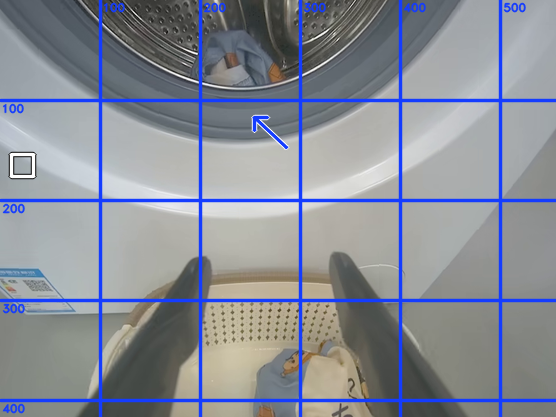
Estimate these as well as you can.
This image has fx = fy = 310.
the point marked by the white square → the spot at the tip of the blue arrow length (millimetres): 198
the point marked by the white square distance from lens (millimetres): 254
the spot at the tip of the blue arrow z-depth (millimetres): 267
